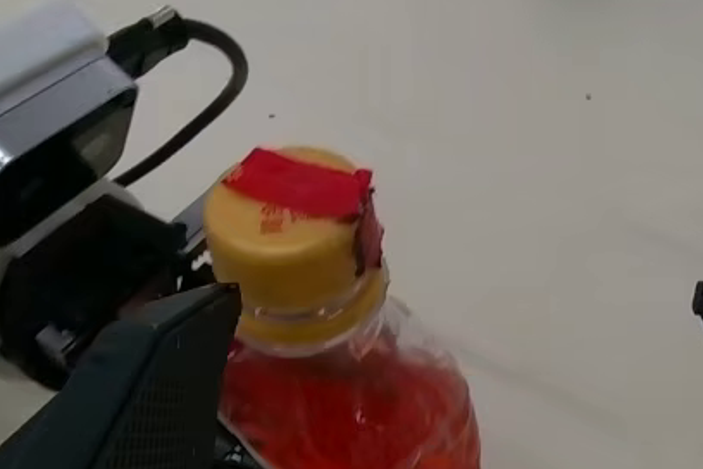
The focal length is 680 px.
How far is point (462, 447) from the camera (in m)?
0.173
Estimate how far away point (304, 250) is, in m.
0.116
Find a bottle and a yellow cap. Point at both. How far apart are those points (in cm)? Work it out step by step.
Bottle: pixel (347, 400), depth ~ 14.3 cm
Yellow cap: pixel (290, 259), depth ~ 11.6 cm
Offset in the image plane ~ 3.2 cm
Depth offset = 14.3 - 11.6 = 2.7 cm
Straight-line distance = sqrt(offset in the image plane**2 + depth offset**2) = sqrt(3.2**2 + 2.7**2) = 4.2 cm
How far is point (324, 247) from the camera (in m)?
0.118
